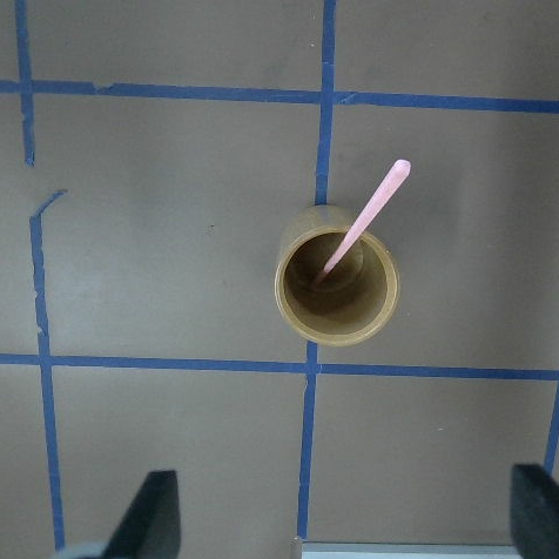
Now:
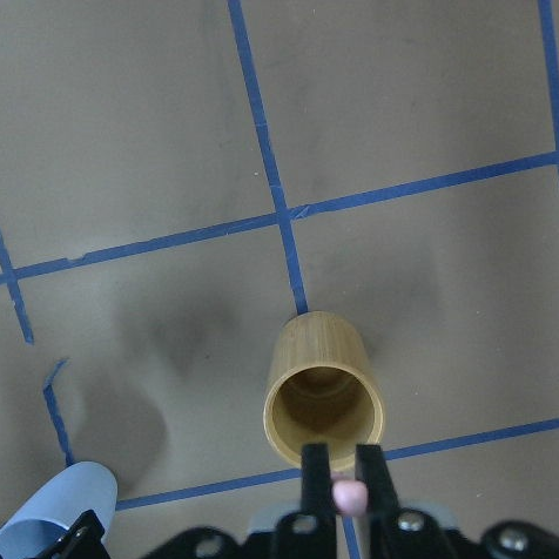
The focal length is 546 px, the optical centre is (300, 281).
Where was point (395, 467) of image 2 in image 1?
[368, 382]
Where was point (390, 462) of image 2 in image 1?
[364, 376]
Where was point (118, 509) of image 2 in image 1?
[76, 364]
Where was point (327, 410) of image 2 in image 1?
[323, 302]
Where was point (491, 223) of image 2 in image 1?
[526, 159]
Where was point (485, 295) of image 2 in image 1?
[501, 230]
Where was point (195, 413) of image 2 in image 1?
[184, 282]
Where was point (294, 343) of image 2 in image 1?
[316, 216]
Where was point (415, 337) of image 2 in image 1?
[423, 256]
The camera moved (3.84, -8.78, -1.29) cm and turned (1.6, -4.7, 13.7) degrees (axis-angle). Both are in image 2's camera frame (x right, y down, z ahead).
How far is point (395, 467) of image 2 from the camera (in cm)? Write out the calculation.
Match in image 1: (368, 382)
Lens distortion: small
With the camera's turn undone = (368, 382) rotated by (-1.6, 4.7, -13.7) degrees = (439, 375)
Parallax in y = 375 - 467 = -92 px
Pixels from centre = 375 - 281 = 94 px
Depth = (focal length × move down - pixels from centre × move ahead) / parallax = (546 × (-8.78) - 94 × (-1.29)) / (-92) = (-4793.88 - (-121.26)) / (-92) = -4672.62 / (-92) = 50.8 cm
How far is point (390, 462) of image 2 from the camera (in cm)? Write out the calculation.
Match in image 1: (364, 376)
Lens distortion: small
With the camera's turn undone = (364, 376) rotated by (-1.6, 4.7, -13.7) degrees = (433, 370)
Parallax in y = 370 - 462 = -92 px
Pixels from centre = 370 - 281 = 89 px
Depth = (focal length × move down - pixels from centre × move ahead) / parallax = (546 × (-8.78) - 89 × (-1.29)) / (-92) = (-4793.88 - (-114.81)) / (-92) = -4679.07 / (-92) = 50.9 cm
